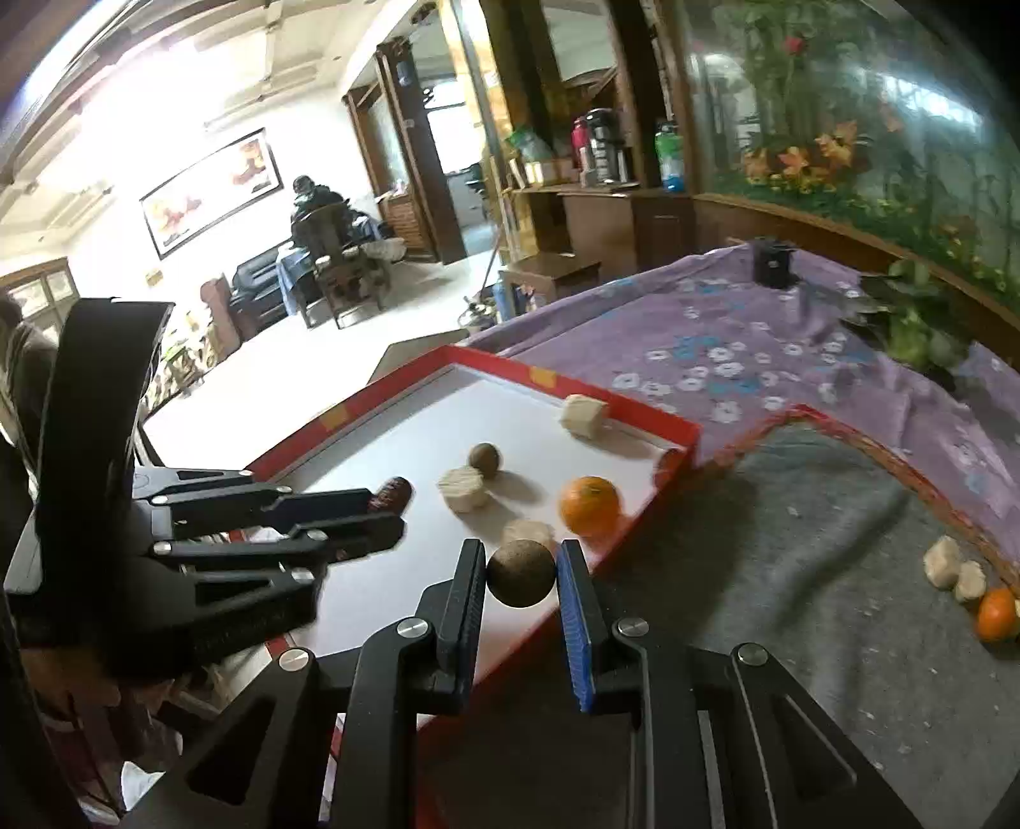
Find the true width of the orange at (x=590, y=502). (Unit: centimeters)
3.2 centimeters or so.

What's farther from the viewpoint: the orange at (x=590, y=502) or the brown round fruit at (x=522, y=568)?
Looks like the orange.

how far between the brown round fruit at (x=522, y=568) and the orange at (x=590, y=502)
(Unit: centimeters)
8.5 centimeters

